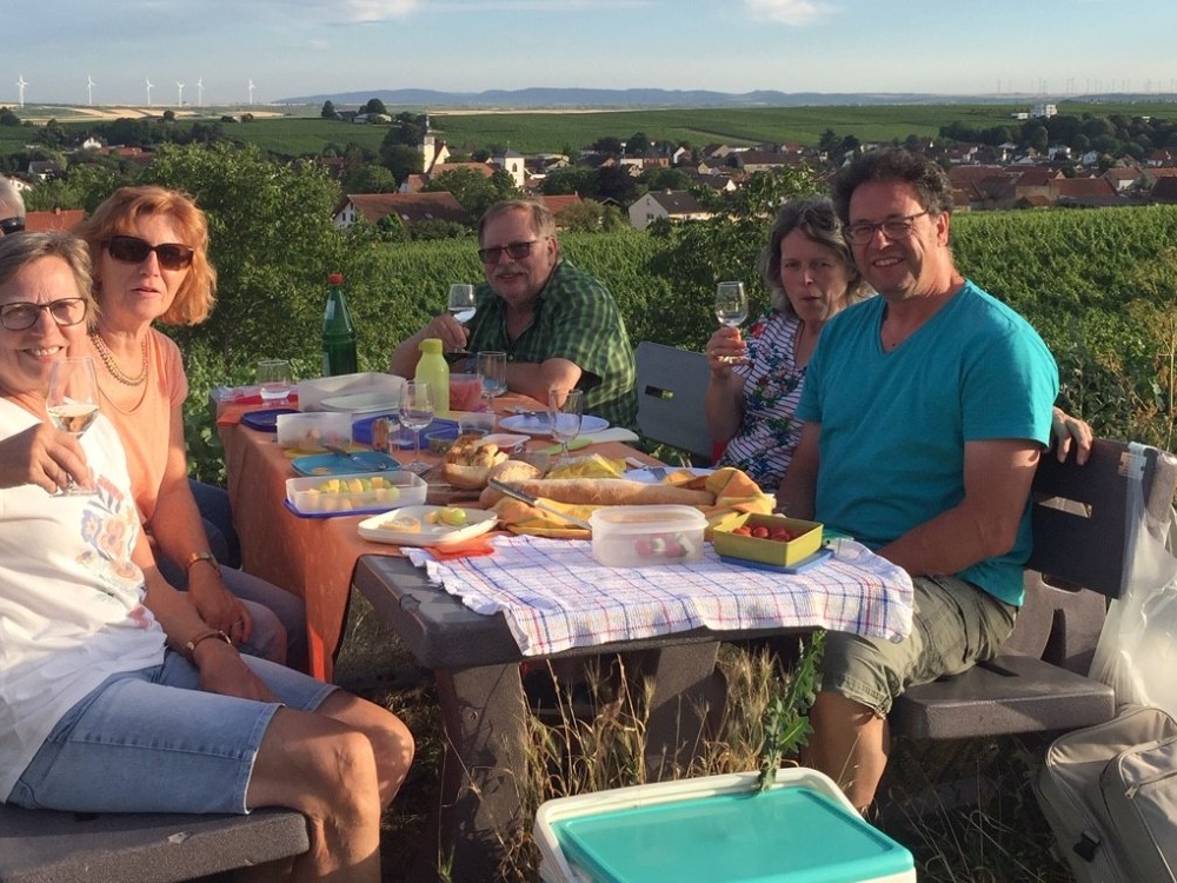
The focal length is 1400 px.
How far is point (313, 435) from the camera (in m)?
3.67
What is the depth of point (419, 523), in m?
2.54
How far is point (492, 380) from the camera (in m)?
4.09
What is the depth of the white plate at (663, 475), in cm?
304.1
